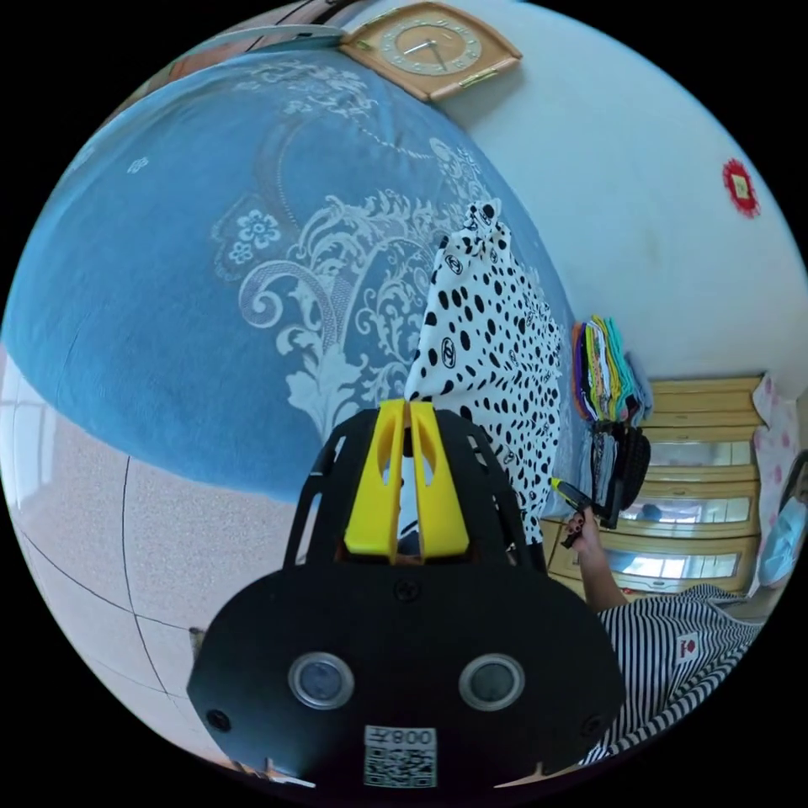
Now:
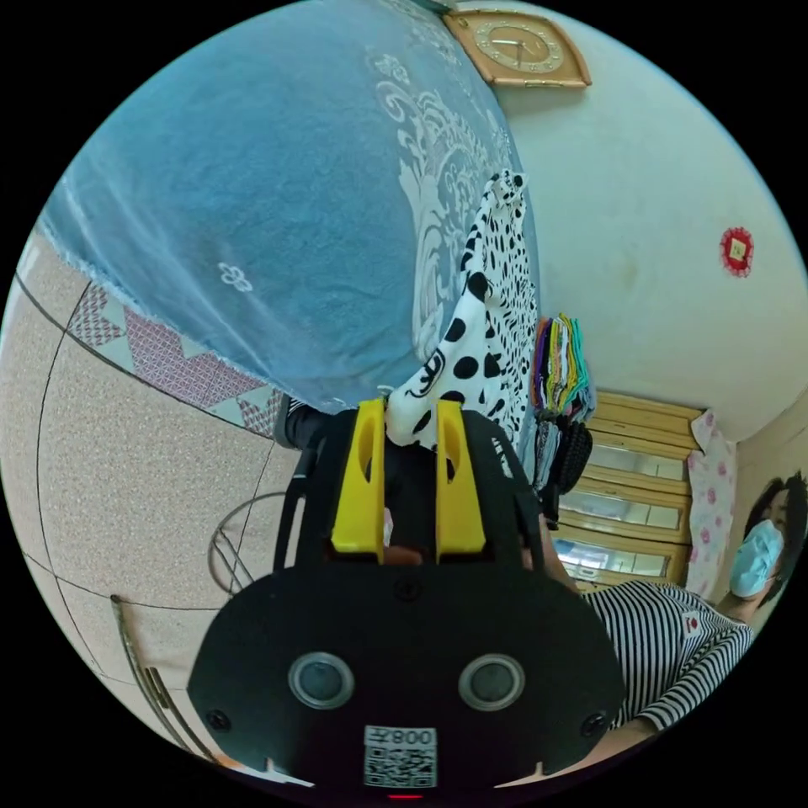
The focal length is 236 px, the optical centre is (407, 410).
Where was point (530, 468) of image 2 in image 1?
[588, 485]
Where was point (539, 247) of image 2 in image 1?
[551, 253]
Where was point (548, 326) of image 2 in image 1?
[582, 332]
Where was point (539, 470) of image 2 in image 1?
[597, 486]
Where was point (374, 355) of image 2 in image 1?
hidden
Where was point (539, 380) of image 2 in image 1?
[582, 395]
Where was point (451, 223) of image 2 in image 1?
[373, 368]
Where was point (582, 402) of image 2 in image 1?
[638, 402]
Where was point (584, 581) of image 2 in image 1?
[656, 592]
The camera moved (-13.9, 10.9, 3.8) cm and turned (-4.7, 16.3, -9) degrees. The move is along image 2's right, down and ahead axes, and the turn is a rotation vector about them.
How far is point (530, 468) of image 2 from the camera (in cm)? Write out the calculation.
Match in image 1: (588, 485)
Lens distortion: too large to triangulate
Depth by eye ≈ 131.7 cm
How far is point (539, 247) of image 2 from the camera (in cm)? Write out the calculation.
Match in image 1: (551, 253)
Lens distortion: too large to triangulate
Depth by eye ≈ 92.7 cm
